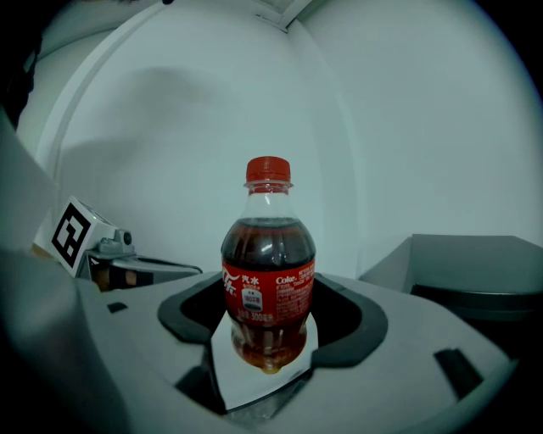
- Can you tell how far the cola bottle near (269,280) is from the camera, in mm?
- about 70 mm
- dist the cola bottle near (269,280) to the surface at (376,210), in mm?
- about 498 mm
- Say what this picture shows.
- A wide-angle view from a gripper shows a bottle of dark soda with a red cap and red label standing in front of pale walls.
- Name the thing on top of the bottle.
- A red cap.
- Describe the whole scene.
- A plastic bottle of dark soda with a red label stands upright in the middle, seen between the dark-edged jaws of a gripper. To the left is a white block with a black square marker on it, and to the right is a grey, box-like shape. Plain pale walls fill the background, and the corners of the picture are dark.
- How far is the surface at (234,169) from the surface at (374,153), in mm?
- about 485 mm
